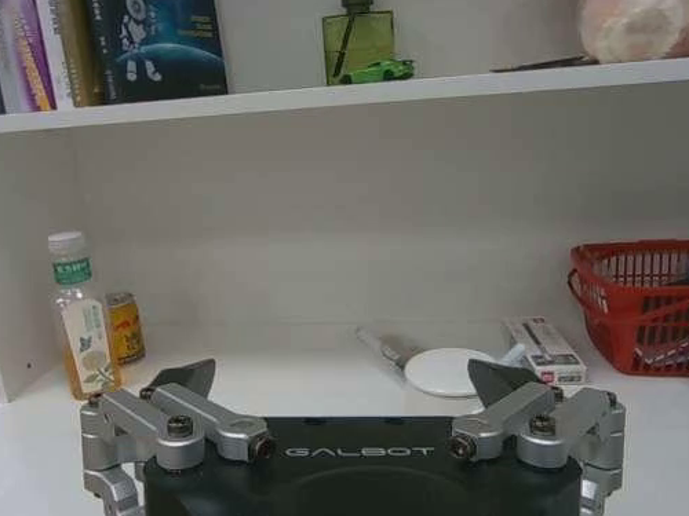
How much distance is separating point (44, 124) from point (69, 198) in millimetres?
252

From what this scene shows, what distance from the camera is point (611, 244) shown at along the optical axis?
72.9cm

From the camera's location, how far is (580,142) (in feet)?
2.31

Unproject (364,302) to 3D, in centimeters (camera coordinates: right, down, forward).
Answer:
(2.8, 6.4, 79.7)

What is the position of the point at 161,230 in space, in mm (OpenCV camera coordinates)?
(-275, -42, 799)

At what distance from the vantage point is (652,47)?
488 millimetres

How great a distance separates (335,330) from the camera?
2.580 feet

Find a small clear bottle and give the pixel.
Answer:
[79, 317]

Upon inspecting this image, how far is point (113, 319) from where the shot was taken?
683 millimetres

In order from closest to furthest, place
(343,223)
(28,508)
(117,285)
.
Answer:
1. (28,508)
2. (343,223)
3. (117,285)

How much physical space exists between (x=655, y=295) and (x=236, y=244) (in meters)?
0.53

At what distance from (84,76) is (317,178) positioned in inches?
12.64

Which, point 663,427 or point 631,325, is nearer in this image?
point 663,427

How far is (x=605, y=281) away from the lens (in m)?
0.60

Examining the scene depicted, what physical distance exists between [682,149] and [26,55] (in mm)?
793

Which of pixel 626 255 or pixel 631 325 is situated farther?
pixel 626 255

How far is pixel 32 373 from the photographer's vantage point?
2.221 ft

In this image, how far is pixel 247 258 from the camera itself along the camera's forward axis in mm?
797
